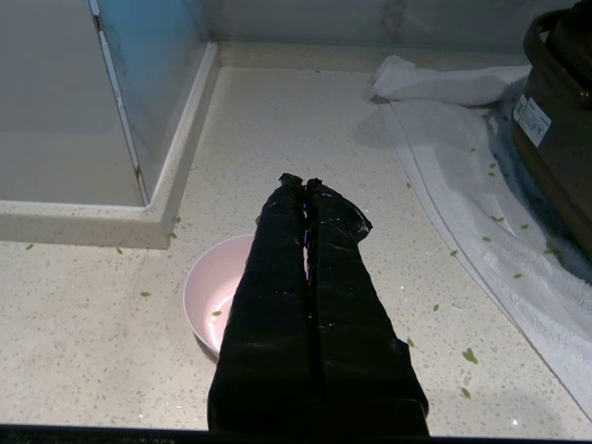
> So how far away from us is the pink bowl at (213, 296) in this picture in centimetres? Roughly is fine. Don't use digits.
Thirty-five centimetres
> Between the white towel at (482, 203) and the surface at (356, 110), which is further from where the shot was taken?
The surface at (356, 110)
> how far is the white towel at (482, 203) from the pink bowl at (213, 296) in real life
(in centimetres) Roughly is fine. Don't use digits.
Thirty-two centimetres
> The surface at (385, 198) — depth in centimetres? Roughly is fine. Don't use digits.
Forty-seven centimetres
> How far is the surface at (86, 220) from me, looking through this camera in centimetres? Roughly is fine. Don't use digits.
Thirty-seven centimetres
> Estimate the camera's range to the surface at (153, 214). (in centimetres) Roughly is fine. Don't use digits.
Thirty-seven centimetres
